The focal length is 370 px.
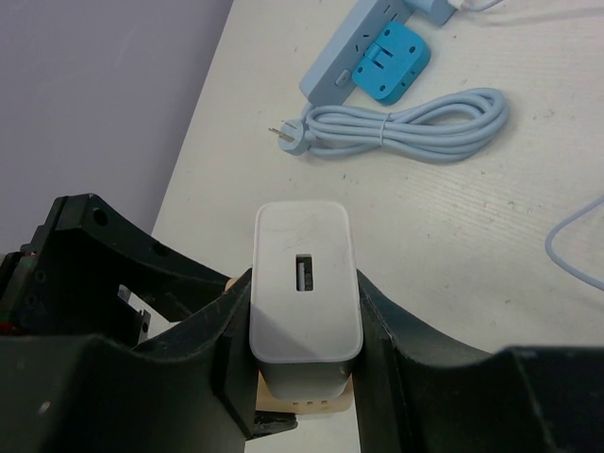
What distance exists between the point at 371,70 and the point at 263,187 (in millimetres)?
185

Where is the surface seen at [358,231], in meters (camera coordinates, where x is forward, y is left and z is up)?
(0.352, -0.046, 0.001)

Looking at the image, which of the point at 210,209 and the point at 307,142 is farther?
the point at 210,209

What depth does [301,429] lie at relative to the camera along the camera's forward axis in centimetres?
35.9

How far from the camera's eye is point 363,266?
1.122 feet

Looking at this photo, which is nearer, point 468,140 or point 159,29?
point 468,140

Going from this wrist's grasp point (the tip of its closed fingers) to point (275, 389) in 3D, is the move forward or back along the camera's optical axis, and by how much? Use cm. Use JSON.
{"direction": "back", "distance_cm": 2.7}

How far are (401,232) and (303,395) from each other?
0.21 m

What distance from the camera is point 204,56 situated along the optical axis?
622 millimetres

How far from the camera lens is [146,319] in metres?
0.22

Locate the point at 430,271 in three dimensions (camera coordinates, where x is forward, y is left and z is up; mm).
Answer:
(299, -98, -31)

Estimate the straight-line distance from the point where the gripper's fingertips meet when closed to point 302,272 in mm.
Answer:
36

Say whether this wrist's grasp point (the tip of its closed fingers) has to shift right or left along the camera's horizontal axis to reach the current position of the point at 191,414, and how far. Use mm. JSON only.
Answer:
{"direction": "left", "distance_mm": 18}

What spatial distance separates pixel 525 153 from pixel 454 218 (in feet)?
0.22

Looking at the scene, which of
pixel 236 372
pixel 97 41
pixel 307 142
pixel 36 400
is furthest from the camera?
pixel 97 41

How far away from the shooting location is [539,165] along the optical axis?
259 mm

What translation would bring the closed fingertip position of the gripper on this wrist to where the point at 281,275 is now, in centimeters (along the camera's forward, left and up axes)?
(-3.8, 0.7, 0.5)

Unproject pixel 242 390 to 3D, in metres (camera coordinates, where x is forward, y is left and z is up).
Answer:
(0.097, 0.018, -0.041)

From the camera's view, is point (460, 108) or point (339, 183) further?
point (339, 183)

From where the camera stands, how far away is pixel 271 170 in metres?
0.45

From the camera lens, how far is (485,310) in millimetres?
267

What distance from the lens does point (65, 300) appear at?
5.94 inches

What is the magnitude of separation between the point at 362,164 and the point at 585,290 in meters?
0.21

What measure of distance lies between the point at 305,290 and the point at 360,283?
2.1cm

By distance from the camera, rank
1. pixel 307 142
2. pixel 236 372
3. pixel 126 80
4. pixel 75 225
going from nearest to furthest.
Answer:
pixel 236 372
pixel 75 225
pixel 307 142
pixel 126 80

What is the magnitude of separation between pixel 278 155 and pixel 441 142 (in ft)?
0.70

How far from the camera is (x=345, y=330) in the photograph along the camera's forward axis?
0.331ft
